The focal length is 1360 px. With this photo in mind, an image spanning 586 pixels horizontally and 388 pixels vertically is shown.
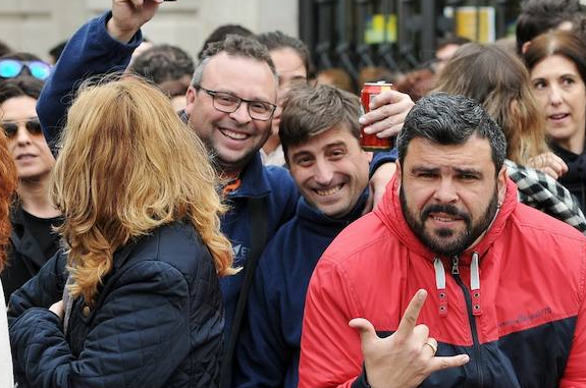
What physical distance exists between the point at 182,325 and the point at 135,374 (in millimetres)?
188

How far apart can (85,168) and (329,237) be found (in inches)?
37.8

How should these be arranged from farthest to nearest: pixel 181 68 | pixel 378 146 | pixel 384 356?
pixel 181 68
pixel 378 146
pixel 384 356

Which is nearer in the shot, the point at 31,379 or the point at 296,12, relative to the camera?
the point at 31,379

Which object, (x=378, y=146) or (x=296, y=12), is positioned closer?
(x=378, y=146)

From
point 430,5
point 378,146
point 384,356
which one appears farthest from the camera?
point 430,5

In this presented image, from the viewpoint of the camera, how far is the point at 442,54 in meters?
8.58

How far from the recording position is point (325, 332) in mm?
3653

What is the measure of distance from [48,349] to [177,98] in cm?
275

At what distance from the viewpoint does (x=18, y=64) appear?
5.76m

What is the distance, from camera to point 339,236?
12.6 ft

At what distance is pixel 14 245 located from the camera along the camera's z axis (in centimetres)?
499

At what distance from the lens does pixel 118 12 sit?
4409mm

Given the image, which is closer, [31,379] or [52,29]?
[31,379]

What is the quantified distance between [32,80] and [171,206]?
2.00m

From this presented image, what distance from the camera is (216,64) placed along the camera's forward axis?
4646 mm

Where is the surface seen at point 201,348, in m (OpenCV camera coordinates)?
(-0.25, 0.43, 3.78)

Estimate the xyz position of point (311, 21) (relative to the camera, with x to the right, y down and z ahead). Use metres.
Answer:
(0.15, -1.39, 11.02)

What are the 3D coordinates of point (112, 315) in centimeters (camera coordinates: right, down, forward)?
(-48, 32, 364)

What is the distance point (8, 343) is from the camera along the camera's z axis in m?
3.45

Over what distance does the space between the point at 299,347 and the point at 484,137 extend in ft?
3.18

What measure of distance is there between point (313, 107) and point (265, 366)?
869 mm

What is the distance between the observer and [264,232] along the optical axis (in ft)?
14.8
